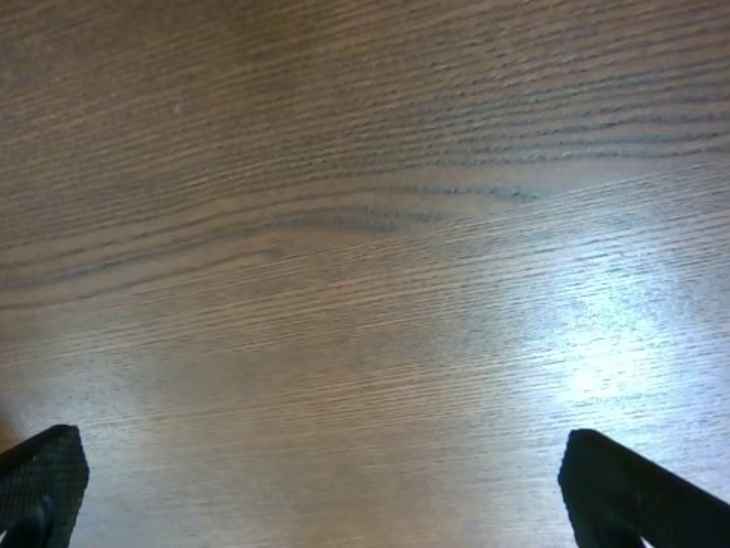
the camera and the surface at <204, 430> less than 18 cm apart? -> No
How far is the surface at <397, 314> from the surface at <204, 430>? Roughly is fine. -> 11 cm
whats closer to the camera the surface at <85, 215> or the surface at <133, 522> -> The surface at <85, 215>
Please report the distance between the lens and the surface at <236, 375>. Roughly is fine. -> 22 cm
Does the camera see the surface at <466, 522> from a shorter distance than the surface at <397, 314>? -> No
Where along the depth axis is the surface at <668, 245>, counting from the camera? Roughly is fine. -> 19 cm
